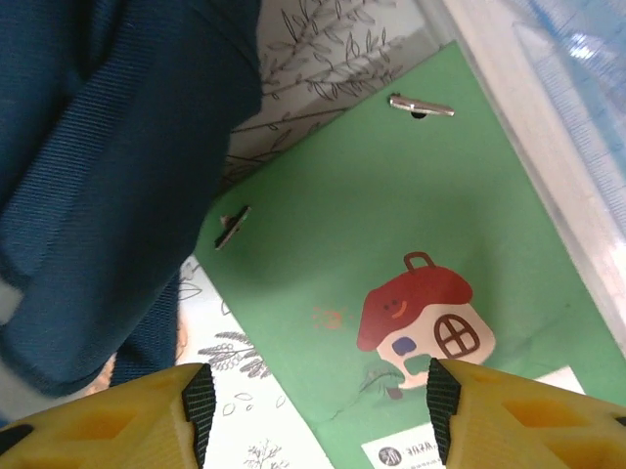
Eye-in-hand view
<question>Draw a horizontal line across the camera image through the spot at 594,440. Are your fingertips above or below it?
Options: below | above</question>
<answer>above</answer>
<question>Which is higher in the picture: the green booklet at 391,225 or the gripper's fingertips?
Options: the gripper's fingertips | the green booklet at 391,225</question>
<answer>the green booklet at 391,225</answer>
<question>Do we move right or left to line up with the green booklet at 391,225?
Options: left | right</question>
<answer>right</answer>
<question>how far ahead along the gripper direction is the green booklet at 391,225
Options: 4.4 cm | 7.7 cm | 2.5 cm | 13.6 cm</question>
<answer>2.5 cm</answer>
